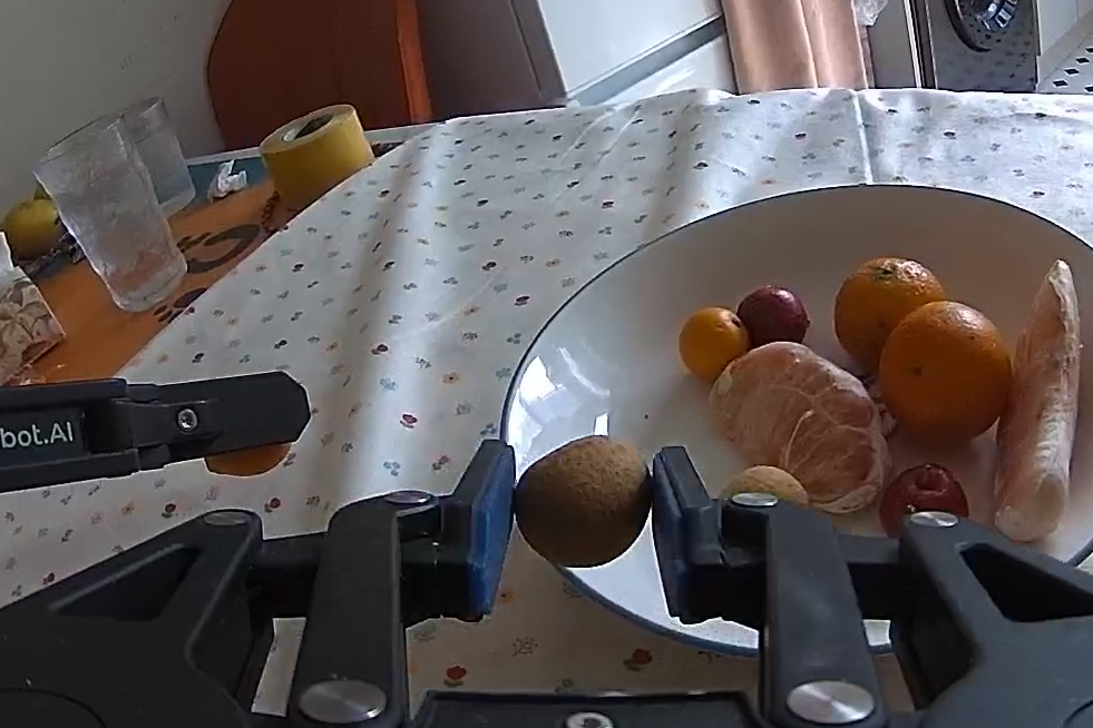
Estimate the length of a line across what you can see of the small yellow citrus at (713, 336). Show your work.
Real size ≈ 2.4 cm
Opposite edges: (684, 364), (735, 317)
Size in the image = √((735 - 684)² + (364 - 317)²) = 69 px
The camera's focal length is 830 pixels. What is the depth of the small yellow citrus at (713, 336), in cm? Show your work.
Depth = focal length · real size / size in the image = 830 · 2.4 / 69 = 28.9 cm
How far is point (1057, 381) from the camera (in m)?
0.195
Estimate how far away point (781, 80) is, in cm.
128.4
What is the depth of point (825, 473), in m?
0.230
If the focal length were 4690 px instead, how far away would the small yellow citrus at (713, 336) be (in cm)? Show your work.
Depth = focal length · real size / size in the image = 4690 · 2.4 / 69 = 163.1 cm
